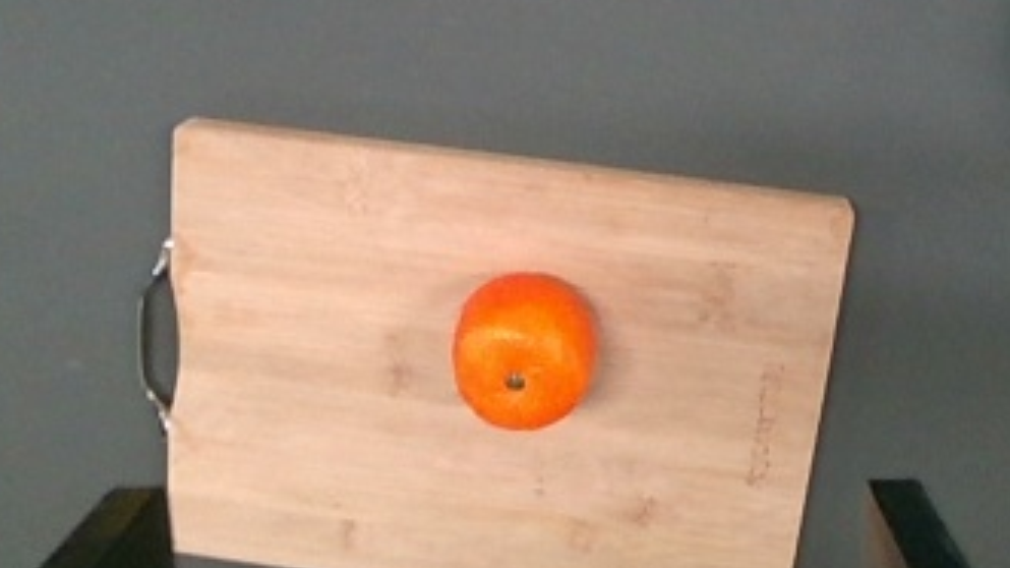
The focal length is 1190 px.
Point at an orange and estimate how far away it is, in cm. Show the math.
Position in the image: (523, 337)
Opposite edges: (524, 273), (524, 429)
Apparent size = 429 - 273 = 156 px
Physical size ~ 7.1 cm
Distance from the camera = focal length * physical size / apparent size = 1190 * 7.1 / 156 = 54.2 cm
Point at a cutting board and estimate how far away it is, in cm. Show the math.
Position in the image: (328, 450)
Opposite edges: (177, 335), (819, 417)
Apparent size = sqrt((819 - 177)**2 + (417 - 335)**2) = 647 px
Physical size ~ 32.6 cm
Distance from the camera = focal length * physical size / apparent size = 1190 * 32.6 / 647 = 60.0 cm
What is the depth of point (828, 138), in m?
0.566
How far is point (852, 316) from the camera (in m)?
0.585
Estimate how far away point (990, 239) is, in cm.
57.3
